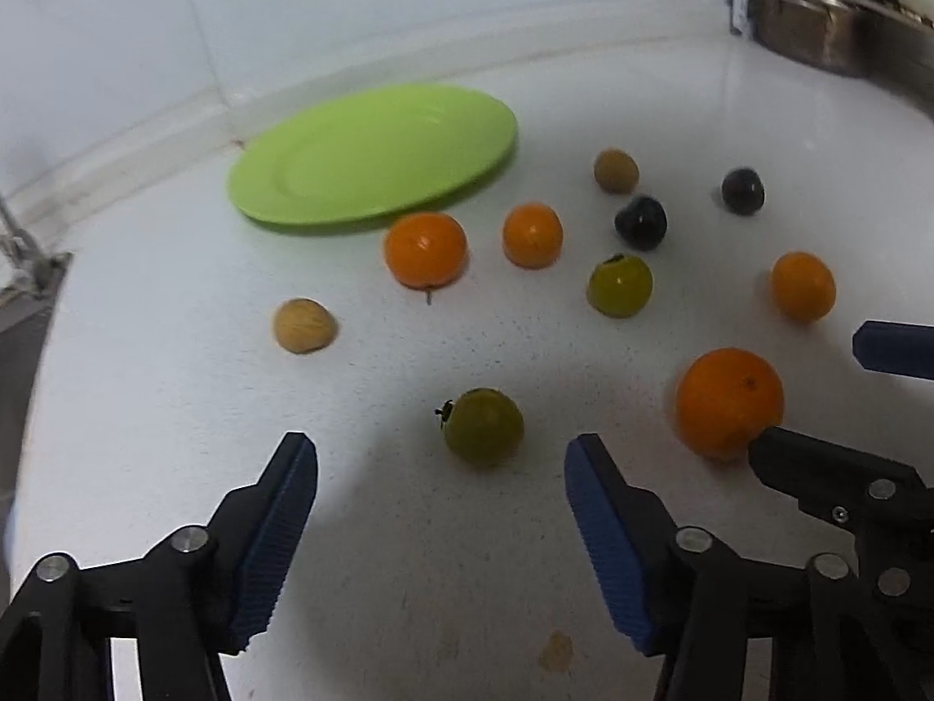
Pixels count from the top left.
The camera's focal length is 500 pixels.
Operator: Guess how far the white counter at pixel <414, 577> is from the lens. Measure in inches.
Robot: 5.9 in
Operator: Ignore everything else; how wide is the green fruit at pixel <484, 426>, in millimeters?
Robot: 27 mm
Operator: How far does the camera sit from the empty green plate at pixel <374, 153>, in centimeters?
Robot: 36.5 cm
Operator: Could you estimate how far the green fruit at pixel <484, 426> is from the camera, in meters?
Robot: 0.164 m
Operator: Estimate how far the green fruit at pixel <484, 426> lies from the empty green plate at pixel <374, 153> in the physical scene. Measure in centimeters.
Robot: 26.5 cm
